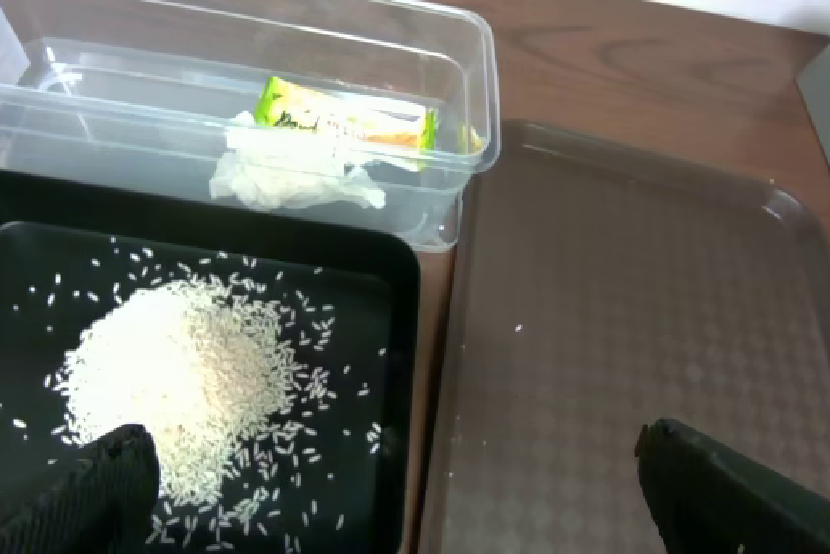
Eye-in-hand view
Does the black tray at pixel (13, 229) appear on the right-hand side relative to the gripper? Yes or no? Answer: no
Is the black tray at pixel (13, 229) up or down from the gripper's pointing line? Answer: down
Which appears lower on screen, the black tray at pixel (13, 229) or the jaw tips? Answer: the jaw tips
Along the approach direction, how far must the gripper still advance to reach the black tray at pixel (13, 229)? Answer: 8.9 inches
